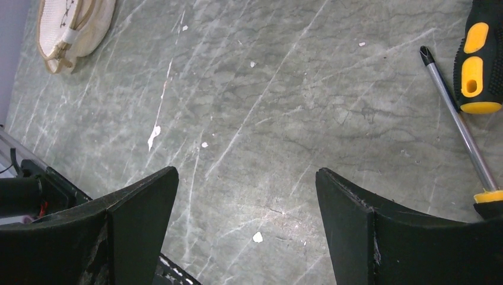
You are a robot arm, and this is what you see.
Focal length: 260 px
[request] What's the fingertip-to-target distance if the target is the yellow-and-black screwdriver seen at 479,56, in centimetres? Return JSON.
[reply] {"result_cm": 15}
